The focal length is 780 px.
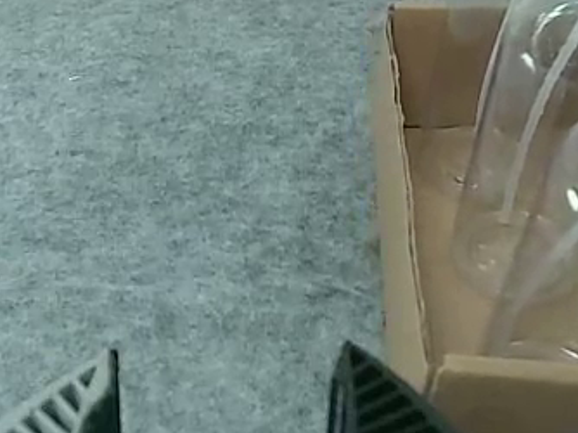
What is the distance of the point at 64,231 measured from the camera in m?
0.274

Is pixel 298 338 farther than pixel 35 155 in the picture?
No

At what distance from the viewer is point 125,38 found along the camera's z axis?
1.179 ft

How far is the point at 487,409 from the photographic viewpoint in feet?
0.582

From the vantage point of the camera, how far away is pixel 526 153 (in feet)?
0.747

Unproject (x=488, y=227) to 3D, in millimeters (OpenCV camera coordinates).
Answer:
(65, 4, 266)

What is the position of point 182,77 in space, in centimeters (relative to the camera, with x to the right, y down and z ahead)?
(-4.6, -6.1, 34.0)

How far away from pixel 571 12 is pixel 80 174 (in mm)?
180

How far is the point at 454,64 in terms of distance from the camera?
0.962 feet

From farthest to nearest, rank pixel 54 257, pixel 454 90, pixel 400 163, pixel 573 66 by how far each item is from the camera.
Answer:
pixel 454 90
pixel 54 257
pixel 400 163
pixel 573 66

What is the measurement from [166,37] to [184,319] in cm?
16.4

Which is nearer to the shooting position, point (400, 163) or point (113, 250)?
point (400, 163)

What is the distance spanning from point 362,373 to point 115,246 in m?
0.164

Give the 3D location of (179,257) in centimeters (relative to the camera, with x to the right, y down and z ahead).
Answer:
(-3.8, 1.4, 26.6)

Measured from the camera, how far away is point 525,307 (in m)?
0.191

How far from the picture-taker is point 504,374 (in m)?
0.168

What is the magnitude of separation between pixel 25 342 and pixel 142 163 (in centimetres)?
8.9

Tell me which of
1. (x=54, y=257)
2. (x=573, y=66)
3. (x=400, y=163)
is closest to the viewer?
(x=573, y=66)

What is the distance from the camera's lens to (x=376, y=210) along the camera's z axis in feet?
0.931

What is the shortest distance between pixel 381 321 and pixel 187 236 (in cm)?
7.4

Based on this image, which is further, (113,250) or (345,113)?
(345,113)

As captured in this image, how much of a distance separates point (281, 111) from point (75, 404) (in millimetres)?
224

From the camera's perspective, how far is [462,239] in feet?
0.884
